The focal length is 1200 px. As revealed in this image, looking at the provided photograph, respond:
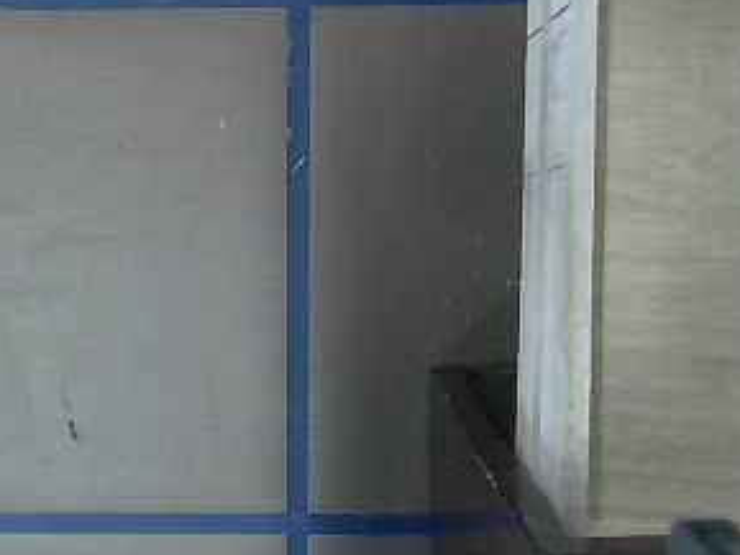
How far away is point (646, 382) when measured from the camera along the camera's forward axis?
41.4 centimetres

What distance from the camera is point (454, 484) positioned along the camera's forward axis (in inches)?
18.65

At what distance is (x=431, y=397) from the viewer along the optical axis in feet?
1.726

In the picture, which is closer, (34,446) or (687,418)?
(687,418)

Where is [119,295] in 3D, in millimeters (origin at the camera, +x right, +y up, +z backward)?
(-110, -8, -520)

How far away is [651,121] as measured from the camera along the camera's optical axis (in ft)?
1.360

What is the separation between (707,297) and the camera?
1.364ft

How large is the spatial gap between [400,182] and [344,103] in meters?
0.042

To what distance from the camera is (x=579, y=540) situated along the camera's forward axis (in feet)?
1.114

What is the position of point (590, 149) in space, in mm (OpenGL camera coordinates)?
(65, 39, -370)

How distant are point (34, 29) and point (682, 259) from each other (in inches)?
10.97

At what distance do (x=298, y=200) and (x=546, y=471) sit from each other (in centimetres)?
18.7

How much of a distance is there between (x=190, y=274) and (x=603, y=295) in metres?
0.190

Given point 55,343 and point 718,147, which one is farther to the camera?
point 55,343

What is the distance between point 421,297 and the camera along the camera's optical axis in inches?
20.93

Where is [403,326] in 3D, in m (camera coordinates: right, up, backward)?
(0.014, -0.021, -0.533)

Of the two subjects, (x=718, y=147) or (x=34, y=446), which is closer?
(x=718, y=147)

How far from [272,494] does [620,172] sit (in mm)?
224

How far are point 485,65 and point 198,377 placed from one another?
0.184m

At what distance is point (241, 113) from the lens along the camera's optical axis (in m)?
0.512

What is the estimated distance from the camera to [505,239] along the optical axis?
531mm
